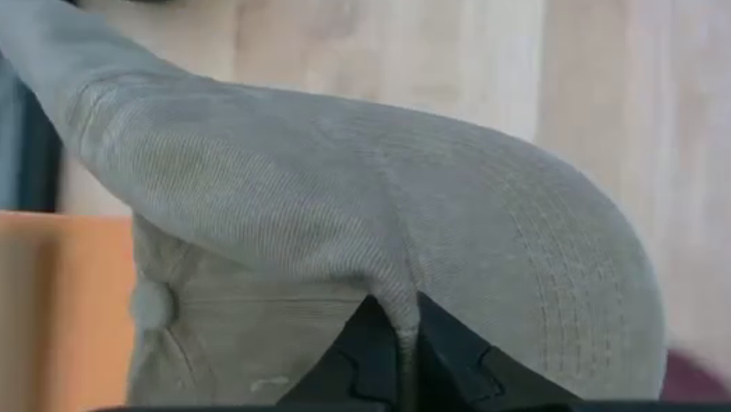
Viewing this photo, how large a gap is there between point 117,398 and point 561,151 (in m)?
0.318

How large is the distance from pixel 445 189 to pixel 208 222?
0.217 ft

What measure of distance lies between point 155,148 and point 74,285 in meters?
0.247

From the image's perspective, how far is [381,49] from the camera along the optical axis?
286 millimetres

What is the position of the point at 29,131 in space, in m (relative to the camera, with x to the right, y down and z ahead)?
(-0.218, -0.048, 0.284)

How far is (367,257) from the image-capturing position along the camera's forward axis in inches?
3.89

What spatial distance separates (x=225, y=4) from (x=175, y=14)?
3.5cm

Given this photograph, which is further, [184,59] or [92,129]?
[184,59]

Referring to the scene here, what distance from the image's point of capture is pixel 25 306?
0.876 feet

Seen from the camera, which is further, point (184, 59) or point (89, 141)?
point (184, 59)

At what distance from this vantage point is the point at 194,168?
10.9 centimetres

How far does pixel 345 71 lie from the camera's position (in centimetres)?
28.7

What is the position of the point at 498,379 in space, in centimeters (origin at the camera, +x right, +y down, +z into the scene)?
(1.9, 2.5, 6.4)

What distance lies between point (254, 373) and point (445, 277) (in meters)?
0.061

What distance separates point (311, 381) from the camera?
0.063m

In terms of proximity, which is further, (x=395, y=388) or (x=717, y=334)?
(x=717, y=334)

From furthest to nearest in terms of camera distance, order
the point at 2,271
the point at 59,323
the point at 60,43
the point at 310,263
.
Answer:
1. the point at 59,323
2. the point at 2,271
3. the point at 60,43
4. the point at 310,263

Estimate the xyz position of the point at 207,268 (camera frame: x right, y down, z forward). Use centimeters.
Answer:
(-4.5, 1.8, 12.5)

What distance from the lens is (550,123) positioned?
273 mm

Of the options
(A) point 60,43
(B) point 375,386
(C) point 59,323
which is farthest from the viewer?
(C) point 59,323

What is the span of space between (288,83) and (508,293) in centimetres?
21.2

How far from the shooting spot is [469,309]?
0.125 meters

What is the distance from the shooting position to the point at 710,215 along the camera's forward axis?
0.856 ft
